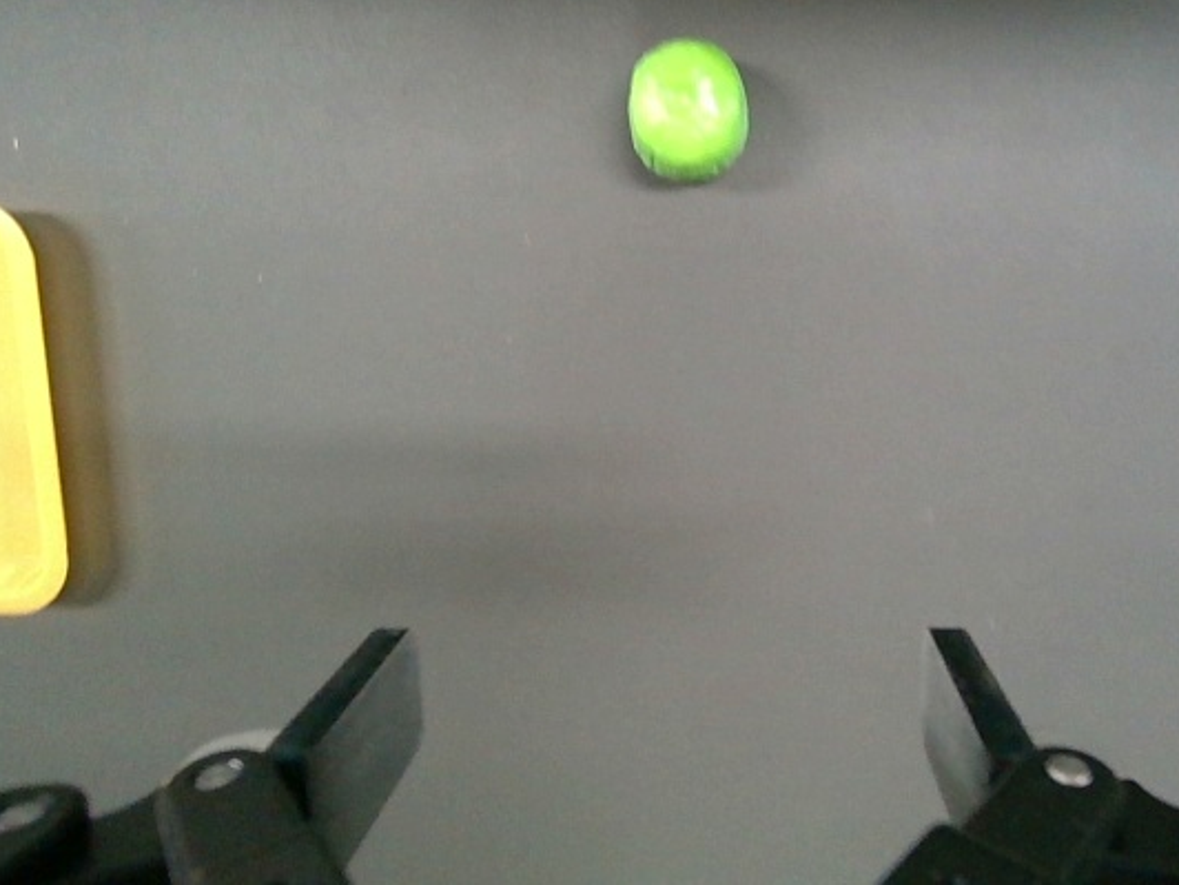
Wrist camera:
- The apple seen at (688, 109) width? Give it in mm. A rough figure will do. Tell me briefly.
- The width of the apple seen at (688, 109) is 65 mm.
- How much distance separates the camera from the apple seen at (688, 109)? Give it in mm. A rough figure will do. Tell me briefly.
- Measured from the camera, the apple seen at (688, 109) is 452 mm away.
